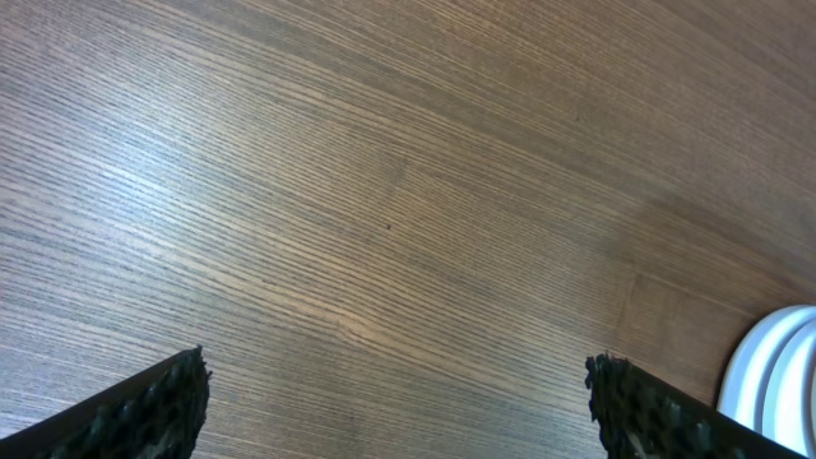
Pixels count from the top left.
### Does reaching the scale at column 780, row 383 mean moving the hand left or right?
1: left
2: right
2: right

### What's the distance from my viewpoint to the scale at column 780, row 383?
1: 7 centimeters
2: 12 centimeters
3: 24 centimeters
3: 24 centimeters

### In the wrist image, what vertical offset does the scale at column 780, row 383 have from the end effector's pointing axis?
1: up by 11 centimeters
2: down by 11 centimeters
2: down by 11 centimeters

